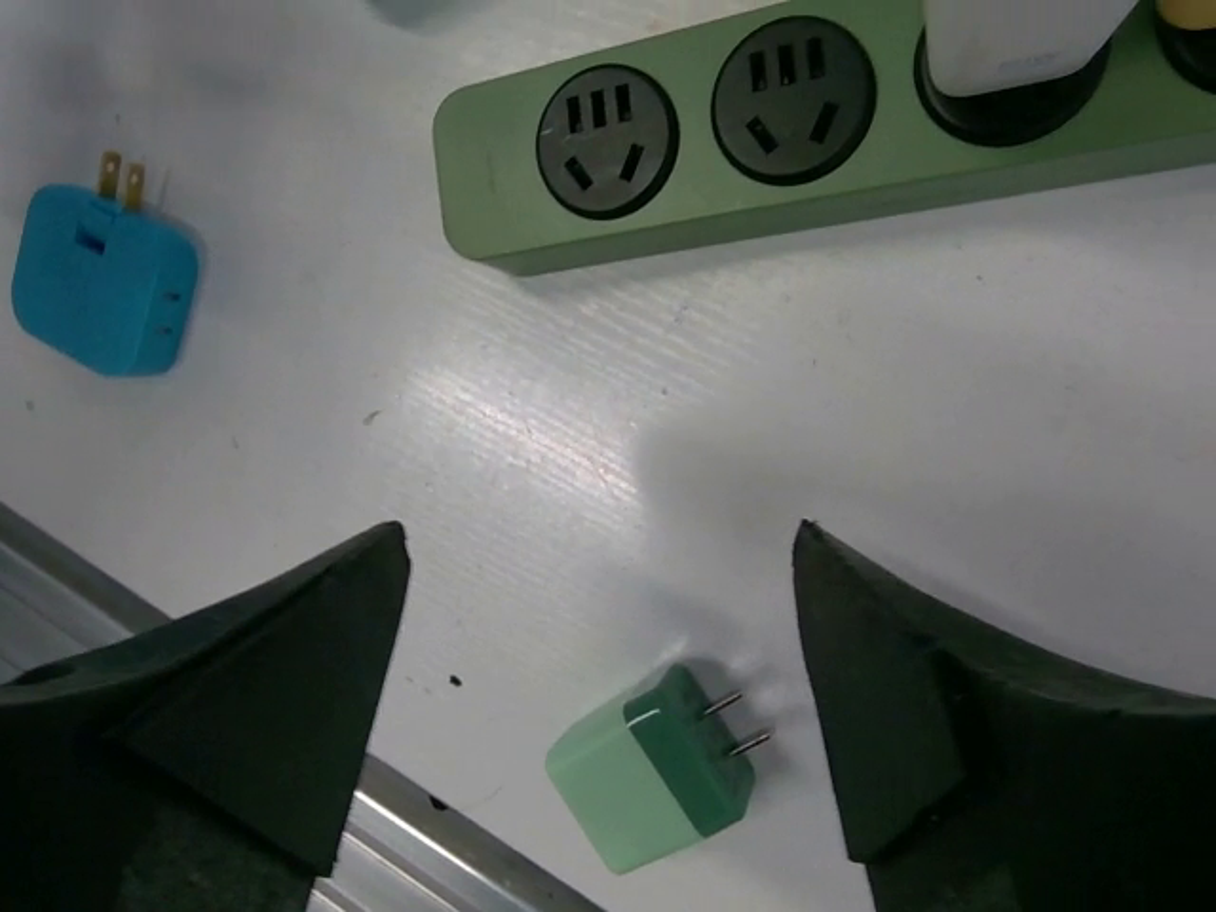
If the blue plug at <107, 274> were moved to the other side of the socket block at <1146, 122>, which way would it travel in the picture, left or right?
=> right
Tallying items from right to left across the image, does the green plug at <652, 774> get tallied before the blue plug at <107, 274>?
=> yes
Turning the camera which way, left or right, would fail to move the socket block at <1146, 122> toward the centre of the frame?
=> left
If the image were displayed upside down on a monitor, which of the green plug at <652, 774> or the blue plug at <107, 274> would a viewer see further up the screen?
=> the green plug
